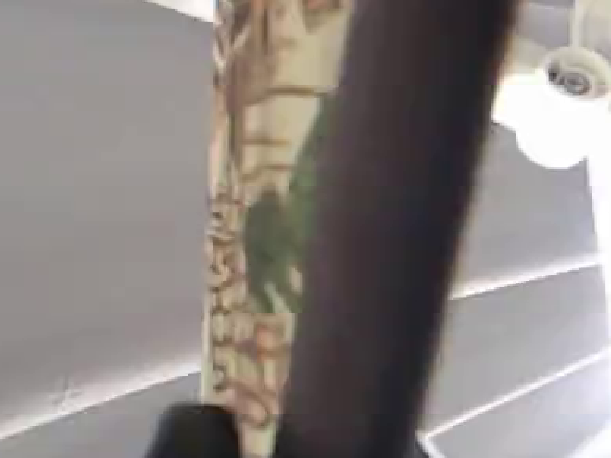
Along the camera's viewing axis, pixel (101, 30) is 1.4 m out.
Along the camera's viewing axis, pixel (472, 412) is 1.6 m out.
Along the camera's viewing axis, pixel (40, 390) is 1.5 m out.
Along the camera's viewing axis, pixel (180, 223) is 1.5 m out.
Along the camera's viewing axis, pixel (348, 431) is 0.1 m out.
